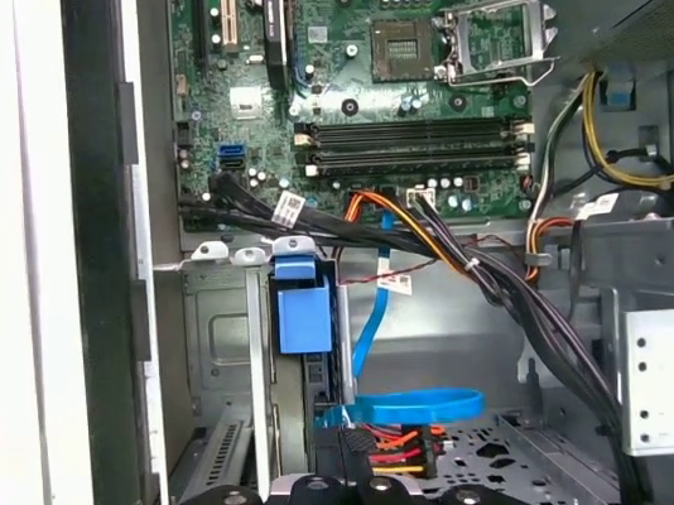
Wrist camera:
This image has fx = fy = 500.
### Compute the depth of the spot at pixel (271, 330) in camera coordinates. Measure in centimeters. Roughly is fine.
21

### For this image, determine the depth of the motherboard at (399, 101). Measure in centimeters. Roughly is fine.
35

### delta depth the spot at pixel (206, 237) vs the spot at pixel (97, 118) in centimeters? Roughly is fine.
16

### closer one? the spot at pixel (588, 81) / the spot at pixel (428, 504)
spot at pixel (428, 504)

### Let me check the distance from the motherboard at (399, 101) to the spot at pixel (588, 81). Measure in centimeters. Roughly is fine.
13

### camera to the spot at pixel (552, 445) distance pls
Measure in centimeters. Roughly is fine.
33

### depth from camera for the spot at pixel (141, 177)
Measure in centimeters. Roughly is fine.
19

